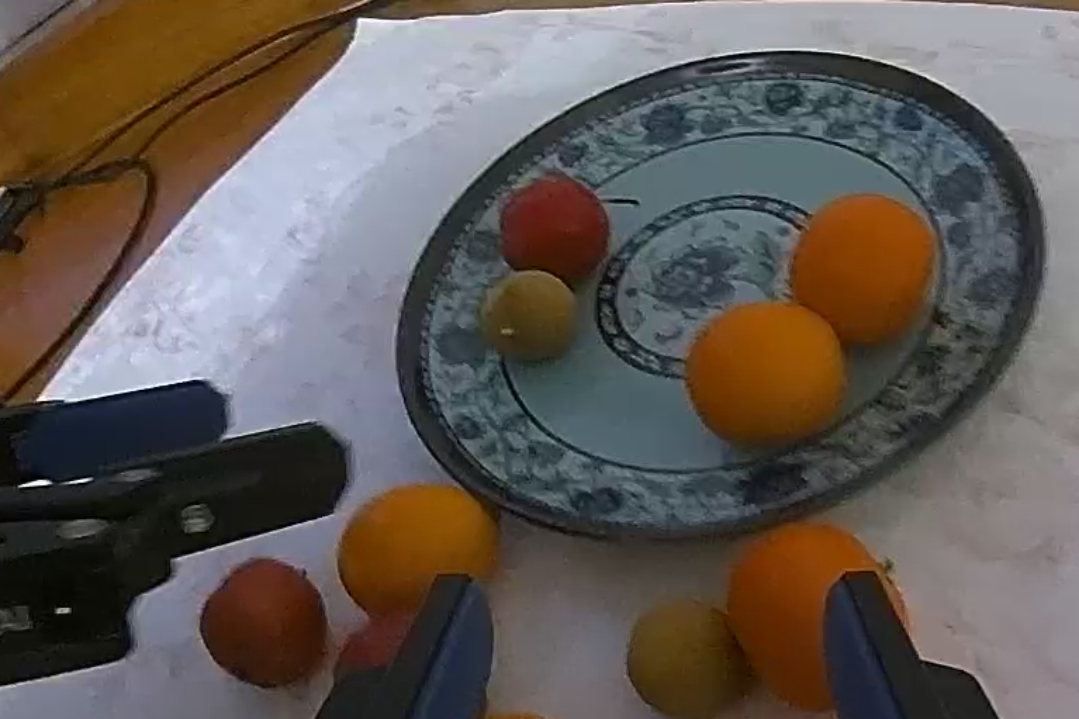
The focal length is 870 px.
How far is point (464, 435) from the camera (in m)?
0.21
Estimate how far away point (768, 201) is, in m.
0.25
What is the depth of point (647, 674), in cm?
16.0
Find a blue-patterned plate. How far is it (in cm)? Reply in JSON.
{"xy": [711, 159], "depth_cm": 26.8}
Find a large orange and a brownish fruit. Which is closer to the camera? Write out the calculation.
Large orange: at (781, 578), depth: about 15.0 cm
Brownish fruit: at (265, 629), depth: about 18.1 cm
Compare the depths: 15.0 < 18.1
Closer to the camera: large orange
